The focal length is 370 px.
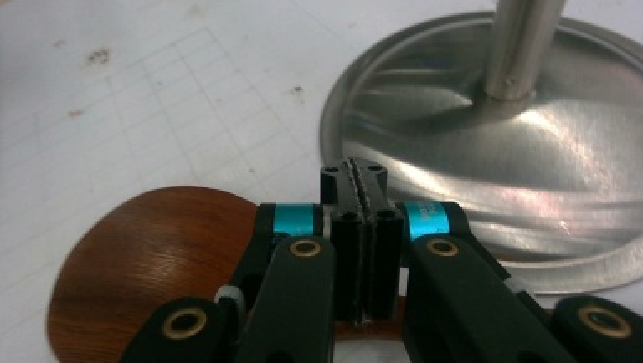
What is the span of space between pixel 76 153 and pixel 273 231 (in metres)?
0.17

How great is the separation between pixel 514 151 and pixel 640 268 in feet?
0.17

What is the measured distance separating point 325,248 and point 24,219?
0.18 m

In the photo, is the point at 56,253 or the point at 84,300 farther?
the point at 56,253

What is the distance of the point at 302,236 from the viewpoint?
70 millimetres

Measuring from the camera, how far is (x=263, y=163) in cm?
16.5

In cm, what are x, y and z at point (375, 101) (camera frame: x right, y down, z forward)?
(2.5, -3.7, 16.9)

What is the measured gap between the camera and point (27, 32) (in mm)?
291

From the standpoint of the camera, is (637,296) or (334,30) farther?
(334,30)

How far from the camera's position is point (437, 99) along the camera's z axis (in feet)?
0.53

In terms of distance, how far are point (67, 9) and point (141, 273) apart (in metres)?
0.29

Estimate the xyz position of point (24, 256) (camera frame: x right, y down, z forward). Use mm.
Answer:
(-133, 34, 159)

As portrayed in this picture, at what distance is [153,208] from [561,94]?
17.2 cm

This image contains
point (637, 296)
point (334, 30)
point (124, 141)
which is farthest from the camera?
point (334, 30)

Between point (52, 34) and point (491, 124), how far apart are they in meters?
0.33

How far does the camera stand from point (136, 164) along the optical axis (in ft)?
0.59

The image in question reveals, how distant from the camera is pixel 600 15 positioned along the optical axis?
0.18m

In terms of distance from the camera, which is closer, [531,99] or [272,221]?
[272,221]

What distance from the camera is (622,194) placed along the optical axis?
122 millimetres

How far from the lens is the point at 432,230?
7.5 cm

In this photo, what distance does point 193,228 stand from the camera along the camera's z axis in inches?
5.49

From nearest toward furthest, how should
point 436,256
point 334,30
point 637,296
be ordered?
point 436,256 < point 637,296 < point 334,30

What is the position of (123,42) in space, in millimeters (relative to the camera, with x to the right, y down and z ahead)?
(-141, -98, 252)
